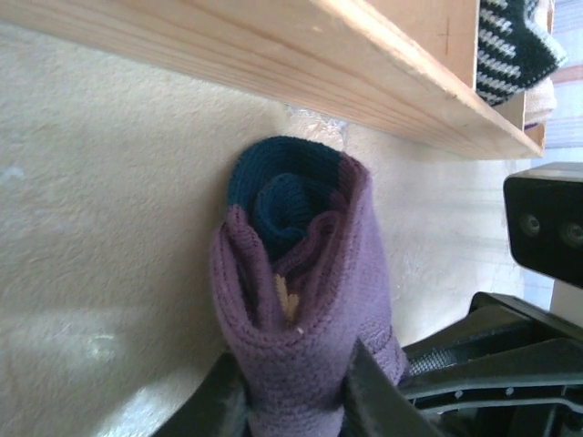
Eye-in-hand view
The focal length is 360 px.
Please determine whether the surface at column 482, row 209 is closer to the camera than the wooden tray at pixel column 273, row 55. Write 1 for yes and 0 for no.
0
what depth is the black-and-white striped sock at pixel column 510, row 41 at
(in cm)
12.0 centimetres
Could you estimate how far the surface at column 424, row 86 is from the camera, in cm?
9.6 centimetres
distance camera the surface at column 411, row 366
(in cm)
12.1 centimetres
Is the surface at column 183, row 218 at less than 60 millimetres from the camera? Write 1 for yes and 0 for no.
0
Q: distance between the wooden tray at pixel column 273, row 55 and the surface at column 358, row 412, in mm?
70 millimetres
